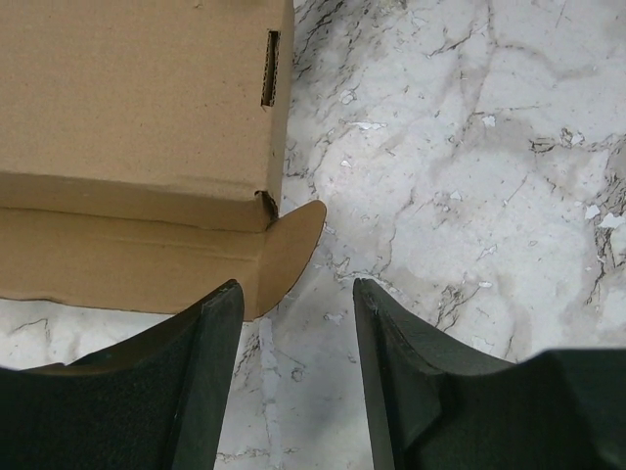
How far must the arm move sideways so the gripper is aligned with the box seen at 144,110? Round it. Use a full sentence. The sideways correction needed to align the end effector with the box seen at 144,110 is 5 centimeters left.
